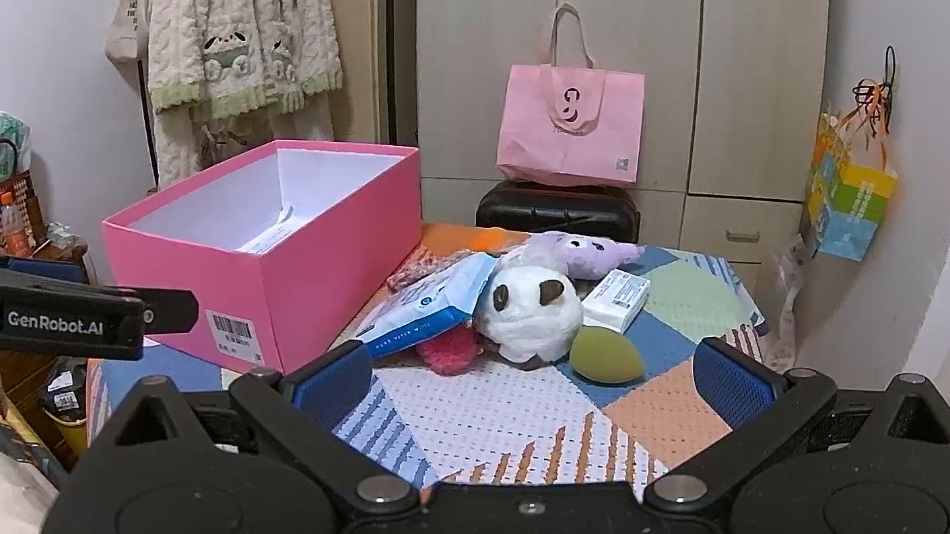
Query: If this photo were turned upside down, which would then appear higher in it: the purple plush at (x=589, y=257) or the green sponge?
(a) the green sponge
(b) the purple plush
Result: (a)
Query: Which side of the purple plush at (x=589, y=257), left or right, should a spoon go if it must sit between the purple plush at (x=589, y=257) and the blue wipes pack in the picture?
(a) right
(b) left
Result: (b)
